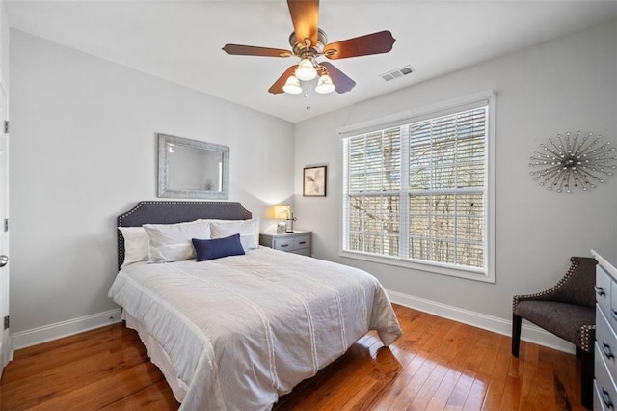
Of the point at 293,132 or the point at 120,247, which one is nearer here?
the point at 120,247

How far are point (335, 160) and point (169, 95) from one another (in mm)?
2340

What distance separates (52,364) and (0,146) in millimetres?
1666

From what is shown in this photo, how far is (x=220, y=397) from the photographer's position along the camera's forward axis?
124cm

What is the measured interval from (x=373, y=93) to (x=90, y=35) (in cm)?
298

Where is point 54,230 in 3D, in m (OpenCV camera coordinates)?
(-2.34, 0.23, 2.45)

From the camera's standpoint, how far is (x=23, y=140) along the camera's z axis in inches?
90.3

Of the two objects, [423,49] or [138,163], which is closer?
[423,49]

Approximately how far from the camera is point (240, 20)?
2.13m

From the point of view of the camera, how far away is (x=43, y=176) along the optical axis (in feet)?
7.84

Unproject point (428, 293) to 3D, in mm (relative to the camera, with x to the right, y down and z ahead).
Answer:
(1403, 1031, 3102)

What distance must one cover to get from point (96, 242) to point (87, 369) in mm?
1198

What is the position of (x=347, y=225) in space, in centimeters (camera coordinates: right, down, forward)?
(58, 29, 396)

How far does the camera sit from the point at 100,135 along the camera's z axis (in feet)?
8.82

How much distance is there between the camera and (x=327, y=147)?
164 inches

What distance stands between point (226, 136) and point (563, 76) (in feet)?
12.0

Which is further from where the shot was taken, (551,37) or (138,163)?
(138,163)

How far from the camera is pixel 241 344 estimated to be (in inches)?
52.2

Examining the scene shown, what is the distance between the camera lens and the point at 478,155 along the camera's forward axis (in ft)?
9.09

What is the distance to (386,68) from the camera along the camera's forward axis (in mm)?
2818

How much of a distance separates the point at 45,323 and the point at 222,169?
235cm

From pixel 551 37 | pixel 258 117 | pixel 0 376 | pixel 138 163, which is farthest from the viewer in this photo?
pixel 258 117

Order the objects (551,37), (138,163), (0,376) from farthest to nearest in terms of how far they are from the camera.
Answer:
(138,163) > (551,37) > (0,376)
